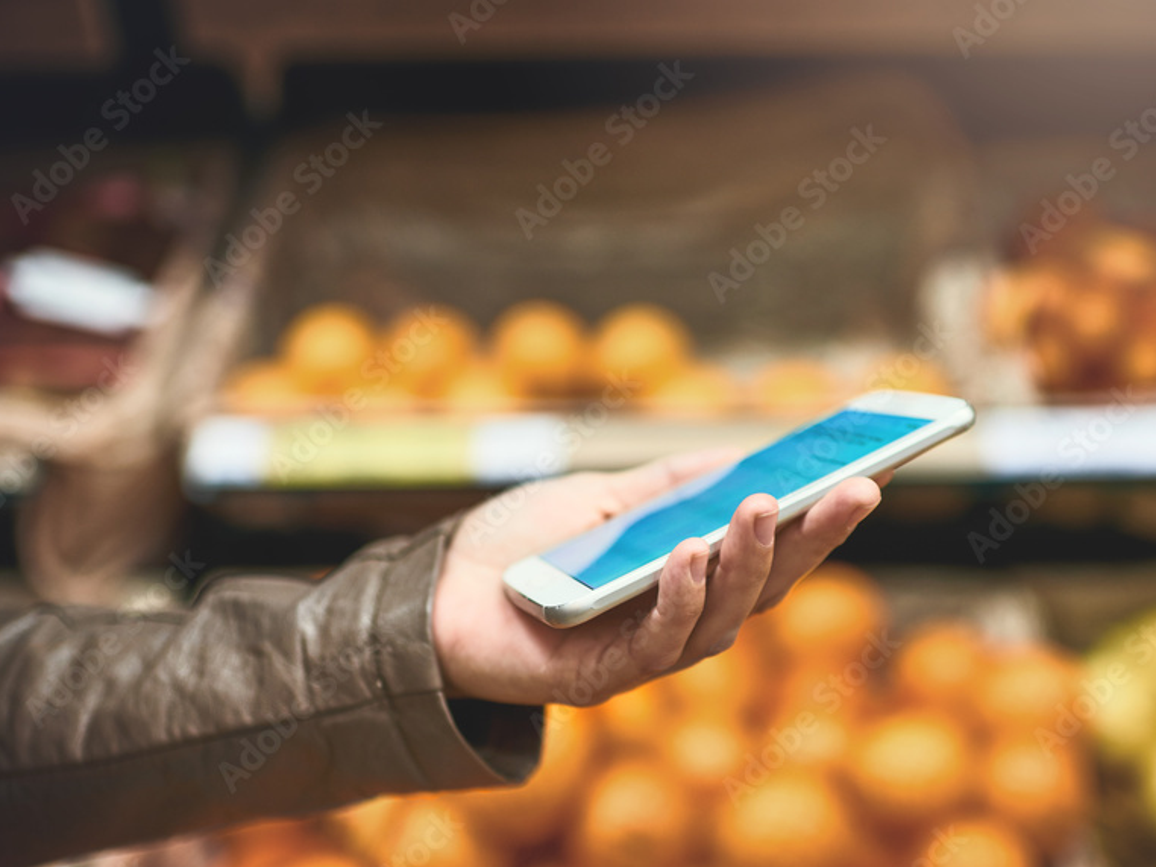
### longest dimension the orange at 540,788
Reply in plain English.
Judging from the image, the orange at 540,788 is about 2.8in long.

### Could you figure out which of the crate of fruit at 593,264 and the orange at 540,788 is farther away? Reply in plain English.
From the camera's viewpoint, the farther of the crate of fruit at 593,264 and the orange at 540,788 is the crate of fruit.

